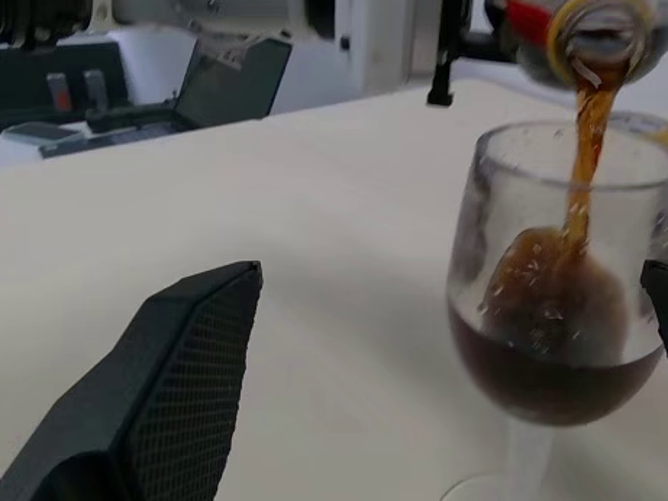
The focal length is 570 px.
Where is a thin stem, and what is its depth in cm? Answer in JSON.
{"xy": [522, 484], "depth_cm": 22.4}
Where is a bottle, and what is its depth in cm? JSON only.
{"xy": [596, 6], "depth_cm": 17.0}
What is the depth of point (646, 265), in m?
0.106
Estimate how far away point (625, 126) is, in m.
0.635
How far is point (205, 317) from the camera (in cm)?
7.7
